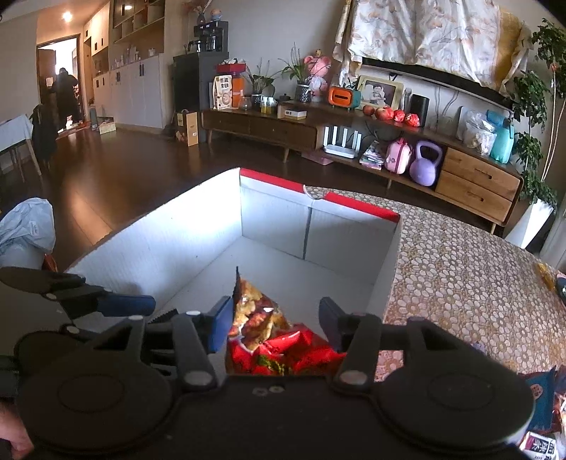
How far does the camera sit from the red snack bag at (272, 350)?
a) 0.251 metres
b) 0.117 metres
b
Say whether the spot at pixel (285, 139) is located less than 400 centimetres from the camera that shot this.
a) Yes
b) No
a
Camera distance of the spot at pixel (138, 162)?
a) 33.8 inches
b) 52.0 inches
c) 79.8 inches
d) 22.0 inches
c
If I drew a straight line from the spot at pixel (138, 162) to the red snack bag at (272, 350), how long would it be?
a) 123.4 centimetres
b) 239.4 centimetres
b
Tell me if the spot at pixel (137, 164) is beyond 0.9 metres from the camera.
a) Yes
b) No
a
